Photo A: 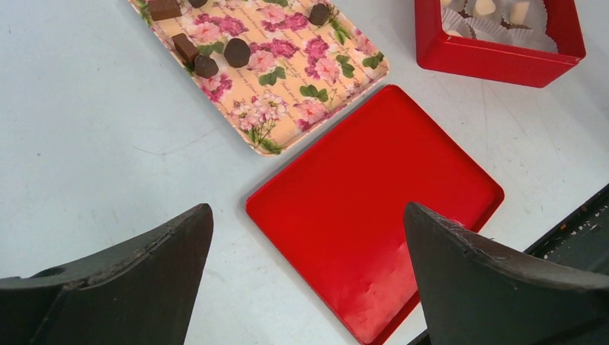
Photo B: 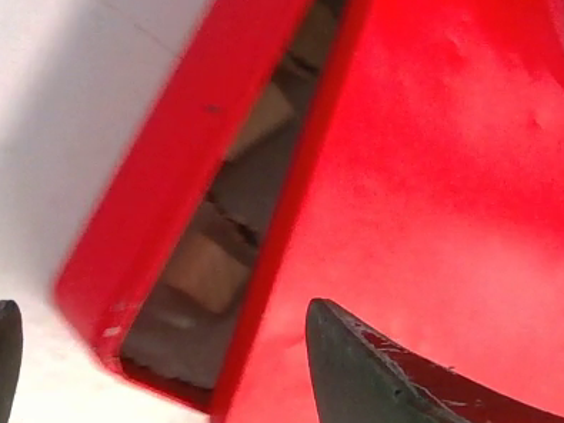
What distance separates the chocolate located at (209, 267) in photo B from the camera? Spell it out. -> twenty-four centimetres
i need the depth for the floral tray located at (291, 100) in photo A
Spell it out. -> forty centimetres
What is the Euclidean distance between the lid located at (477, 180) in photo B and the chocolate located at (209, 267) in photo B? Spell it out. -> eleven centimetres
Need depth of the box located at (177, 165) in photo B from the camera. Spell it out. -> twenty centimetres
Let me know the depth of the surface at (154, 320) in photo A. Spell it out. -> nine centimetres
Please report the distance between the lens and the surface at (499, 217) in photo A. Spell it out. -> thirty-nine centimetres
